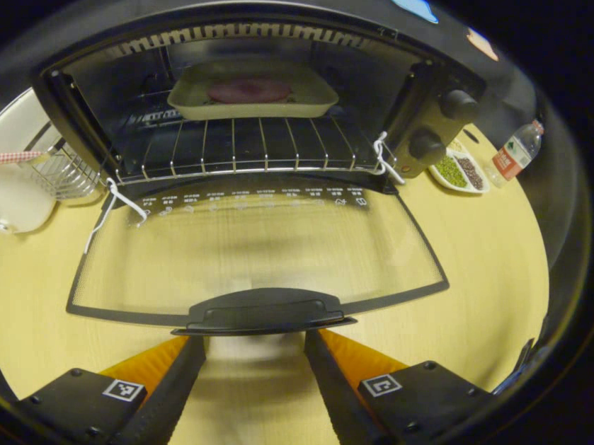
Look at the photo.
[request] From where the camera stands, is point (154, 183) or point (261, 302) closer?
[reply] point (261, 302)
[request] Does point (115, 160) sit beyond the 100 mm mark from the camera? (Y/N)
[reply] Y
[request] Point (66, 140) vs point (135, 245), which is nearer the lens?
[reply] point (66, 140)
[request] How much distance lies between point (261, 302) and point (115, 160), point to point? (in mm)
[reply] 197 mm
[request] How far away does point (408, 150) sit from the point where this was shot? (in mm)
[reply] 190 mm
